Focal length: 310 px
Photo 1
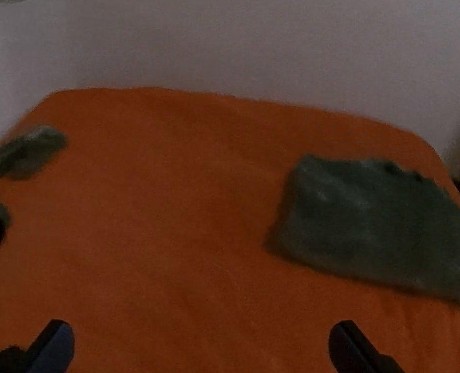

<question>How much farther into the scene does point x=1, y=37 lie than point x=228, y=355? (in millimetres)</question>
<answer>around 369 mm</answer>
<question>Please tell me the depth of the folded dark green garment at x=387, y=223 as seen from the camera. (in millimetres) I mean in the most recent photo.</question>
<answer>around 547 mm</answer>
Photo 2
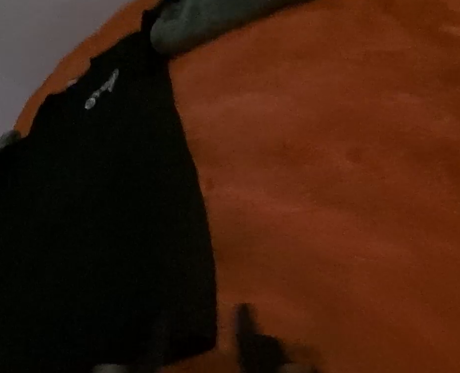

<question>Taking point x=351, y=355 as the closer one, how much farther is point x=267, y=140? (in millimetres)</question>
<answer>around 112 mm</answer>
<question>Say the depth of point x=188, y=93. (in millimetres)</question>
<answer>around 343 mm</answer>
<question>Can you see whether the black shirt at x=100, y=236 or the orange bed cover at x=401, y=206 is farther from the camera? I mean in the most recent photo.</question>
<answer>the black shirt</answer>
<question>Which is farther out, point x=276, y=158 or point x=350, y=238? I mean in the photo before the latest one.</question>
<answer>point x=276, y=158</answer>
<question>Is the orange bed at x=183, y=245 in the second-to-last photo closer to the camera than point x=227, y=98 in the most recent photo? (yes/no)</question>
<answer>no</answer>
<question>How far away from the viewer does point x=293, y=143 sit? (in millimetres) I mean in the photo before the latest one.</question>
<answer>around 813 mm</answer>
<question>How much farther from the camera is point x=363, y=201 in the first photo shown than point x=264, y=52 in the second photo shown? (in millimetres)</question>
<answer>278 mm</answer>
